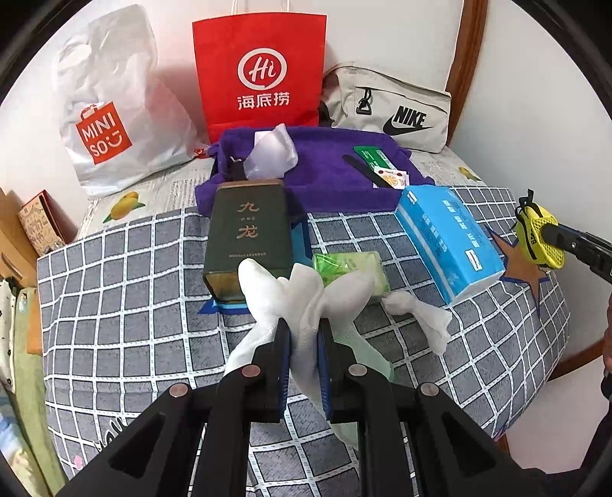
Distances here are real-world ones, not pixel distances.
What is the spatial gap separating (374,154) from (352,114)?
4.03 inches

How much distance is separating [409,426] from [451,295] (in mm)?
219

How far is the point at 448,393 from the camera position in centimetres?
18.7

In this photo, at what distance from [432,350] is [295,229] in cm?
21.5

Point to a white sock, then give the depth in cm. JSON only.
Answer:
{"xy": [301, 298], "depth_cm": 12.1}

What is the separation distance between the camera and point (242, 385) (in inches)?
2.67

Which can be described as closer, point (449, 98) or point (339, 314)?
point (339, 314)

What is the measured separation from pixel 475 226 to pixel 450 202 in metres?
0.049

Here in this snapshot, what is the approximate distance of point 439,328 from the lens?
211 millimetres

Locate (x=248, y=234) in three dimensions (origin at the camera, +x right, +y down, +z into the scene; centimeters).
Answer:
(-4.8, -2.8, 20.4)

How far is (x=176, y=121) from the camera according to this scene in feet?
1.012

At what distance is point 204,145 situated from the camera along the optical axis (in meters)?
0.399

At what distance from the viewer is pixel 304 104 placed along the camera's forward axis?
37.8 centimetres

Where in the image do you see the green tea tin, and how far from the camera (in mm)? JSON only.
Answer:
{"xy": [244, 237], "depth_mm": 203}

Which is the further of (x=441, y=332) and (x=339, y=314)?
(x=441, y=332)

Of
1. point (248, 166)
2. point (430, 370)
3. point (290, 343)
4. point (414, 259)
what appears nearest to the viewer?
point (290, 343)

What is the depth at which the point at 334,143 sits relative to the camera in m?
0.421

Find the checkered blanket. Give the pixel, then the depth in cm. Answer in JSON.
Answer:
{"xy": [134, 306], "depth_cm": 21.7}

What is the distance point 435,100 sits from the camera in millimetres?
402

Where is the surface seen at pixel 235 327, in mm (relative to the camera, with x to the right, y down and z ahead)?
(-66, 61, 219)
